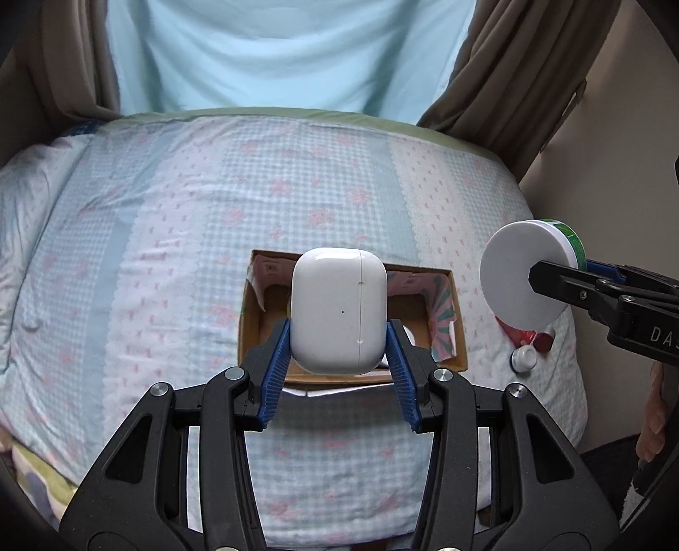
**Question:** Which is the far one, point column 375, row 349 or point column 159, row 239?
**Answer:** point column 159, row 239

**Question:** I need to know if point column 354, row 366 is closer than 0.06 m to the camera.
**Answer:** nope

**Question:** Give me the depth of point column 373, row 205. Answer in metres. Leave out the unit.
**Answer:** 0.56

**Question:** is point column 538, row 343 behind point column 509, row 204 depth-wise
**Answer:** nope

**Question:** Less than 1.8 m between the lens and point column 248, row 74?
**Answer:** yep

